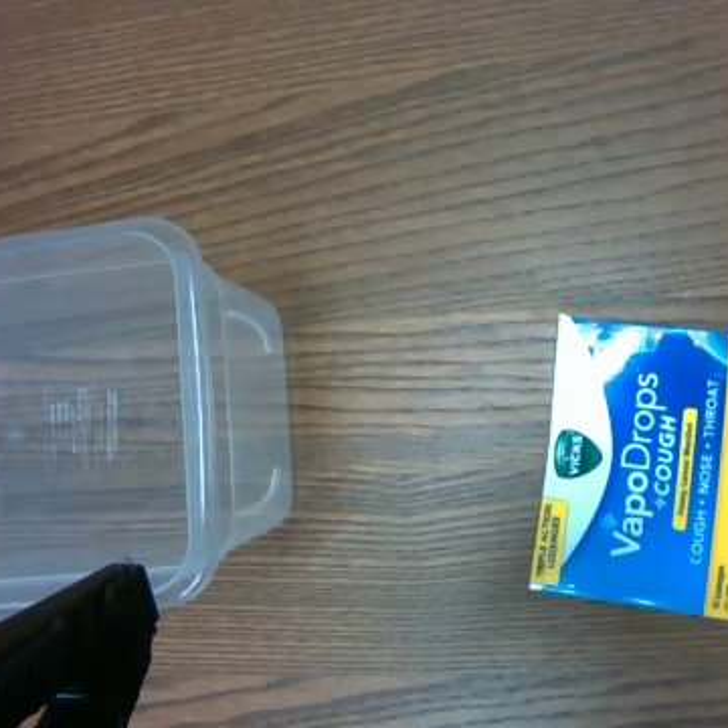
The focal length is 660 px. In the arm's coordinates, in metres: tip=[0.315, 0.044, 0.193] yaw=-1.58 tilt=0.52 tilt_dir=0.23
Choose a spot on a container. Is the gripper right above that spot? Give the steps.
Container: at (53, 431)
Going straight down, the gripper lands at: (518, 474)
Gap right in the image ≈ -0.238 m
Gap up in the image ≈ 0.018 m
Image right, in the arm's axes = (cos(yaw), sin(yaw)) = (cos(-1.58), sin(-1.58)) = (-0.009, -1.000)
Image up, in the arm's axes = (-sin(yaw), cos(yaw)) = (1.000, -0.009)
Move = gap right × image right + gap up × image up = -0.238 × (-0.009, -1.000) + 0.018 × (1.000, -0.009) = (0.020, 0.238) m
Goal = tip + move = (0.315, 0.044) + (0.020, 0.238) = (0.335, 0.282) m
Length of the move = √(0.020² + 0.238²) = 0.239 m
Lined up (within 0.02 m)? 0.239 ≥ 0.02, so no
